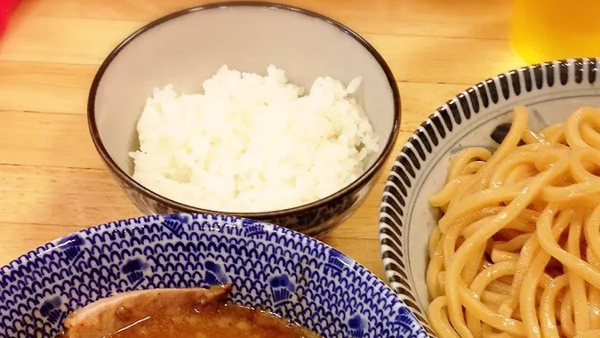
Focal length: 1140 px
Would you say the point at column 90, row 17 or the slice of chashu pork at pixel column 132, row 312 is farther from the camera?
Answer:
point at column 90, row 17
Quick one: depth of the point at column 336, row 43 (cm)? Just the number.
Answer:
47.9
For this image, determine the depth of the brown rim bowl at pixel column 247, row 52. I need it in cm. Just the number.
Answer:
49.5
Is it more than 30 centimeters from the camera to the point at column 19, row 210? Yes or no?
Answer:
yes
